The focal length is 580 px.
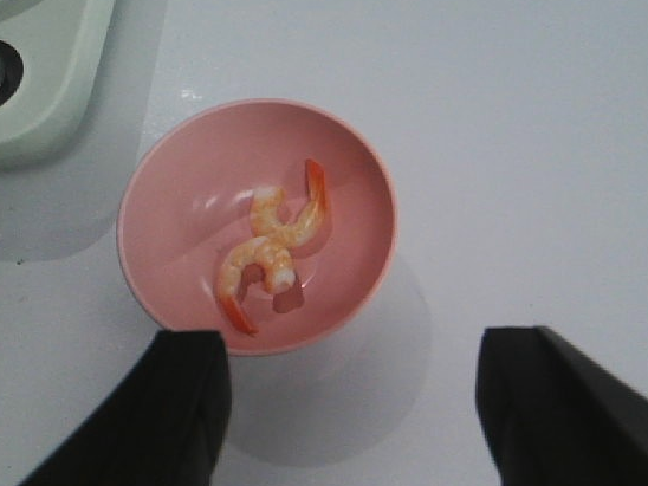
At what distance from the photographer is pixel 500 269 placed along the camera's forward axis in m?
0.334

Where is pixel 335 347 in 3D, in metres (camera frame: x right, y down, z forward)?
(0.006, 0.057, 0.320)

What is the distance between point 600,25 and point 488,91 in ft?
0.329

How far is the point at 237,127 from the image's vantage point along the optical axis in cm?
31.5

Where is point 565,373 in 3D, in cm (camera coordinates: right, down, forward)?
(3.9, 2.1, 9.4)

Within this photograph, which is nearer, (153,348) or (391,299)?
(153,348)

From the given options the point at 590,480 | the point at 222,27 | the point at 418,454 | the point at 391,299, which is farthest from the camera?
the point at 222,27

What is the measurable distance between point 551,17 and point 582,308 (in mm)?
210

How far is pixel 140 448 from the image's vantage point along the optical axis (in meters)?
0.083

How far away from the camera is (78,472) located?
0.078 m

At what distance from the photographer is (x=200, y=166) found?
1.044ft

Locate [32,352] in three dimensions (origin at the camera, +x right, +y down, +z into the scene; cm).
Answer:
(-15.6, 5.8, 32.2)

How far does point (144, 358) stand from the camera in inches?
4.03

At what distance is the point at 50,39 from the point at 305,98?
15.0 cm

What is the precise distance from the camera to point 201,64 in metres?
0.389

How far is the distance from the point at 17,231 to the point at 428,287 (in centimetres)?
24.0

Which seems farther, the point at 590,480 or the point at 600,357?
the point at 600,357

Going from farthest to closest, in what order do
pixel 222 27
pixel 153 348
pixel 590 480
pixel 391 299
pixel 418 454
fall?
pixel 222 27 > pixel 391 299 > pixel 418 454 > pixel 153 348 > pixel 590 480

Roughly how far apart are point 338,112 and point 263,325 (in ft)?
0.490

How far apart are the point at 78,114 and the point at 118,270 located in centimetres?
9.1

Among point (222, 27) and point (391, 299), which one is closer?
point (391, 299)

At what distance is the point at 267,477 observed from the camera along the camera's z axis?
0.299 m

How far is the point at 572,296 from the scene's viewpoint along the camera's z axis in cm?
32.8
